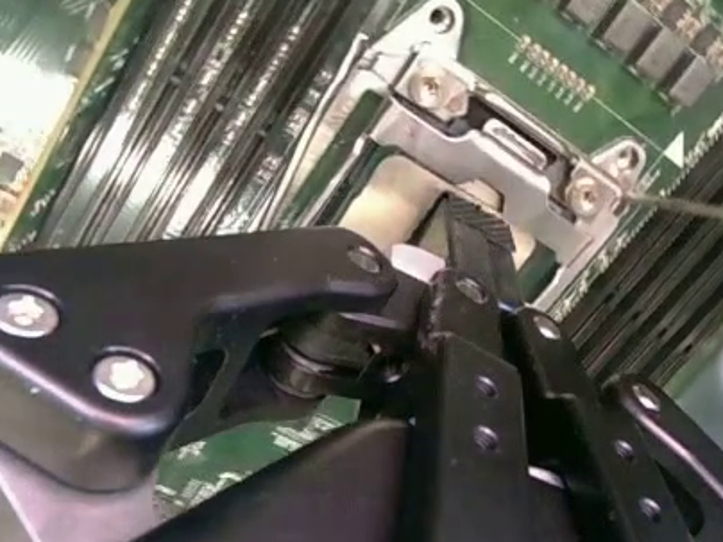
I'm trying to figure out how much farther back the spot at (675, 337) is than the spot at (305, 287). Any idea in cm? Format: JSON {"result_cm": 8.9}
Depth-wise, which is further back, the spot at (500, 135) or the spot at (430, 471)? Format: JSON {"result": "spot at (500, 135)"}
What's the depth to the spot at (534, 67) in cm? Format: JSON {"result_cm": 15.7}
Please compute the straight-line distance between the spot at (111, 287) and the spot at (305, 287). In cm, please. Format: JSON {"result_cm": 2.8}
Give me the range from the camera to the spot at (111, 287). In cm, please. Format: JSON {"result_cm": 8.3}
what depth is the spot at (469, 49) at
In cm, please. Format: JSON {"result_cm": 15.5}
